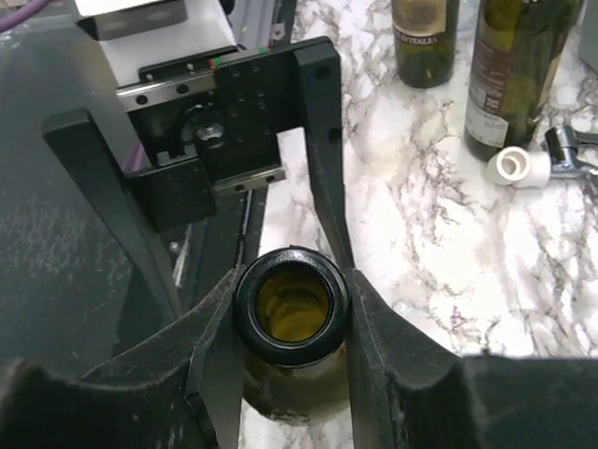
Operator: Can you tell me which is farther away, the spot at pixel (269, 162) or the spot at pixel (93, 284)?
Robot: The spot at pixel (93, 284).
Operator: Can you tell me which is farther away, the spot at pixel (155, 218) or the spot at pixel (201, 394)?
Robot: The spot at pixel (155, 218).
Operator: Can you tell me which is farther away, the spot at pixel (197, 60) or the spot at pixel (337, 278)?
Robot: The spot at pixel (197, 60).
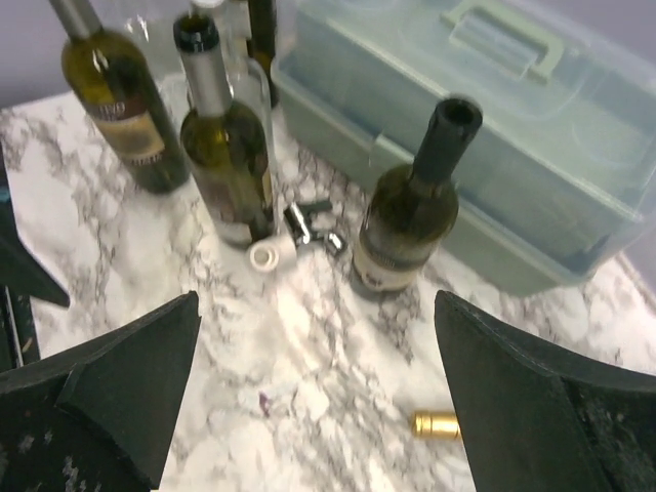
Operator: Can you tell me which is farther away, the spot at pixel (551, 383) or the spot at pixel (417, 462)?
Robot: The spot at pixel (417, 462).
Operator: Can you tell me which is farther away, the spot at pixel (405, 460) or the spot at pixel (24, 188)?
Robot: The spot at pixel (24, 188).
